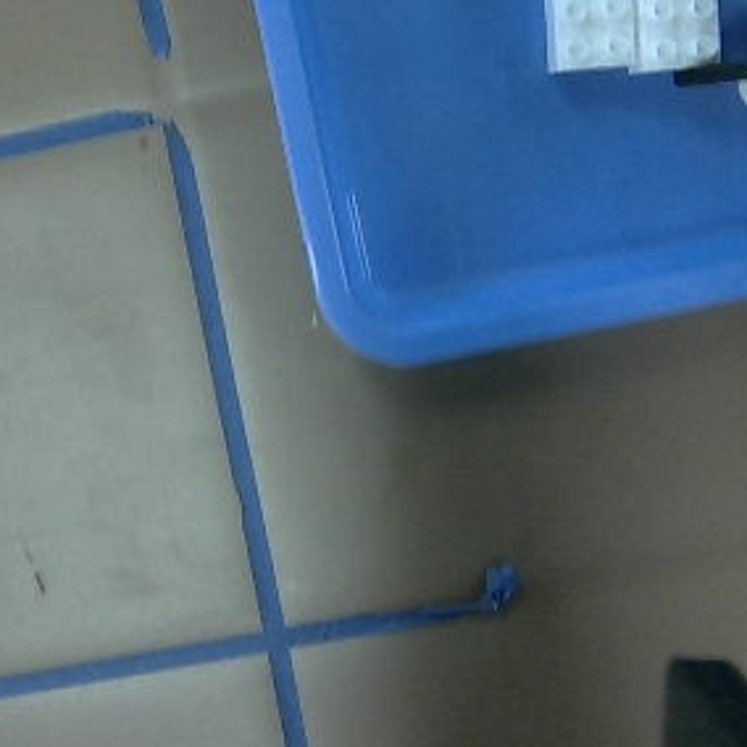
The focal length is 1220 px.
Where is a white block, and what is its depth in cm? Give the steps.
Location: (593, 22)
Edges: (548, 32), (634, 25)
Size in the image = √((634 − 548)² + (32 − 25)²) = 86 px
True size ≈ 3.4 cm
Depth = focal length × true size ÷ size in the image = 1220 × 3.4 ÷ 86 = 48.2 cm
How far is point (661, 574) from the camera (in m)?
0.53
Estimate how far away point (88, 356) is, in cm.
55.0
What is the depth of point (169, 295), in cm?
54.6
